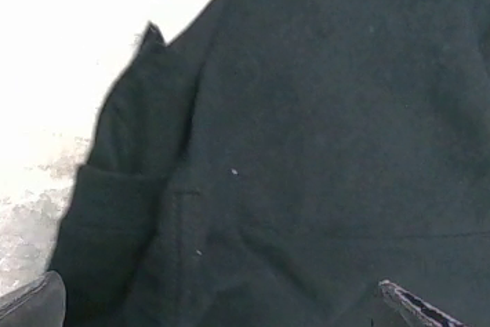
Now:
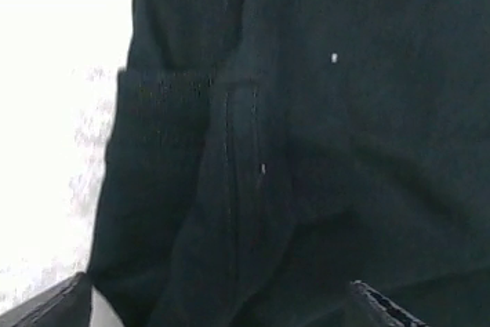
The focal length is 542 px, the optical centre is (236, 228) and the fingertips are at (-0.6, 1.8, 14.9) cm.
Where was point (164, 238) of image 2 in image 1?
[103, 300]
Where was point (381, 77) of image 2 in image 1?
[264, 188]
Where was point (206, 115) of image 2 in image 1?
[154, 210]
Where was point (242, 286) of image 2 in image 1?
out of view
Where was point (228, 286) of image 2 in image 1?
out of view
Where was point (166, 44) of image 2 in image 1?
[122, 154]
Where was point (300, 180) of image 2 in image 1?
[213, 259]
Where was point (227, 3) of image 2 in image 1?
[174, 132]
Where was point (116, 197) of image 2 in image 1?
[68, 261]
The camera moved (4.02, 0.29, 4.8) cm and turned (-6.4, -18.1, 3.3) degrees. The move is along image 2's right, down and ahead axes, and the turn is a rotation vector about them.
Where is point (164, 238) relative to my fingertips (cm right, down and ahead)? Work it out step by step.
Match in image 1: (103, 300)
Lens distortion: small
Corrected for the turn = (103, 300) rotated by (6.4, 18.1, -3.3) degrees = (280, 240)
Disparity in x = 280 − 164 = 116 px
Pixels from centre = 280 − 236 = 44 px
Depth = (focal length × move right − pixels from centre × move ahead) ÷ disparity = (542 × 4.02 − 44 × 4.8) ÷ 116 = (2178.84 − 211.2) ÷ 116 = 1967.64 ÷ 116 = 17.0 cm
Right of the camera = (x − centre x) × depth ÷ focal length = (164 − 236) × 17.0 ÷ 542 = -2.3 cm
Down from the camera = (y − centre y) × depth ÷ focal length = (238 − 228) × 17.0 ÷ 542 = 0.3 cm
Offset = (right, down, depth) − fingertips = (-2.3, 0.3, 17.0) − (-0.6, 1.8, 14.9) = (-1.7, -1.5, 2.1) cm
Between the fingers? no
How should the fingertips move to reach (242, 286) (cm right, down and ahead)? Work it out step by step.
Match in image 1: out of view, so can't triangulate
Depth ≈ 17.1 cm
Right of the camera = (x − centre x) × depth ÷ focal length = (242 − 236) × 17.1 ÷ 542 = 0.2 cm
Down from the camera = (y − centre y) × depth ÷ focal length = (286 − 228) × 17.1 ÷ 542 = 1.8 cm
Offset = (right, down, depth) − fingertips = (0.2, 1.8, 17.1) − (-0.6, 1.8, 14.9) = (0.8, 0.0, 2.2) cm
Between the fingers? maybe
